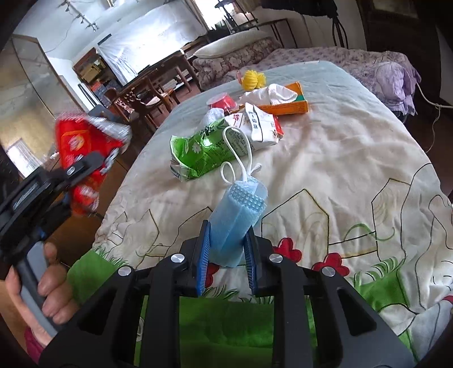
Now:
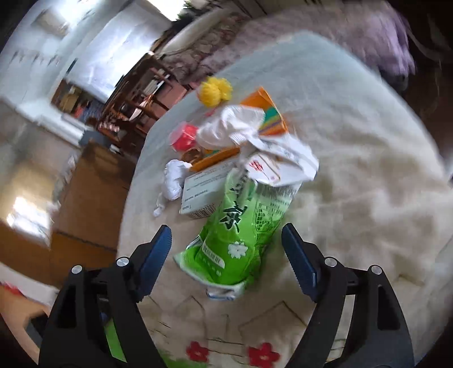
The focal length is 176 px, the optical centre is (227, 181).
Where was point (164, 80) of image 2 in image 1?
[184, 82]
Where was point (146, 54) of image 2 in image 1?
[178, 51]
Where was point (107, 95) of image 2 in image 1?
[127, 79]
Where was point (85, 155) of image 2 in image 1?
hidden
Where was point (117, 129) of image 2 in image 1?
[131, 111]
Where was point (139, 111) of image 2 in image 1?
[157, 100]
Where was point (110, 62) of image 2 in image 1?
[141, 48]
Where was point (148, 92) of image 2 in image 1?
[167, 88]
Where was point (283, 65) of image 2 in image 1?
[307, 76]
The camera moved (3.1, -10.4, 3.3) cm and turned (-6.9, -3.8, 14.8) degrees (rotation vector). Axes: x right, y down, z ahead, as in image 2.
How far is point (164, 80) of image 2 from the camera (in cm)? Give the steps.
Same point in image 1: (184, 82)
Lens distortion: too large to triangulate
Estimated depth ≈ 235.4 cm
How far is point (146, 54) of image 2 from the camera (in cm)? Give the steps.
Same point in image 1: (178, 51)
Lens distortion: too large to triangulate
Estimated depth ≈ 142.4 cm
